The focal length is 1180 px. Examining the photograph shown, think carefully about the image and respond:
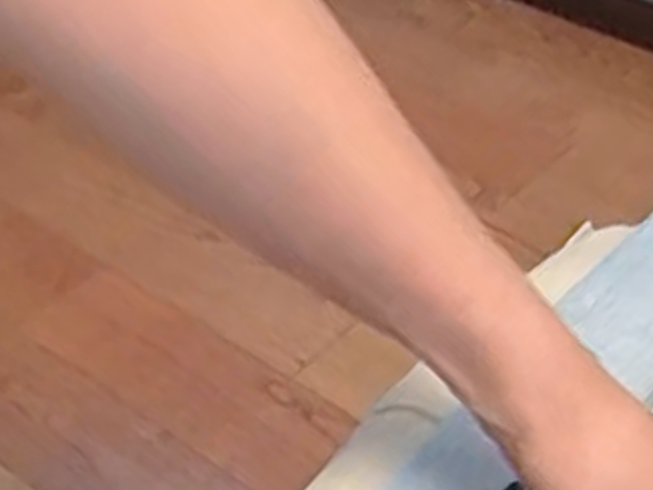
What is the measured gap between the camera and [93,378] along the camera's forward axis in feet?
4.37

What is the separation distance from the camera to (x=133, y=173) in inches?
62.11

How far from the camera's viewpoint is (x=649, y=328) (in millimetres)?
499

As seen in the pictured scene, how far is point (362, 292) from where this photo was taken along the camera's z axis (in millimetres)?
345

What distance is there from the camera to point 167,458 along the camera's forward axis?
3.986 ft

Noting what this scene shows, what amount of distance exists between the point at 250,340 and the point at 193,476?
0.21m

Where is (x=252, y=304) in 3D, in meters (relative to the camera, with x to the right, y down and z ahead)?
(-0.080, 0.070, 1.385)

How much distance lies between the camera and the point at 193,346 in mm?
1352

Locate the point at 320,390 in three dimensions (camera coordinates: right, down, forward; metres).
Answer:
(-0.004, 0.156, 1.263)

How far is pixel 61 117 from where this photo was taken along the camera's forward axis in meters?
1.67

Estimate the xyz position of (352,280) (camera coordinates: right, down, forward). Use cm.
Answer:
(0.8, 1.1, 34.4)

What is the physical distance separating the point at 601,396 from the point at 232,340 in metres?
1.02

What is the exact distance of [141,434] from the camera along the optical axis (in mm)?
1255

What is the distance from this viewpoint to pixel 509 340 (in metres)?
0.34
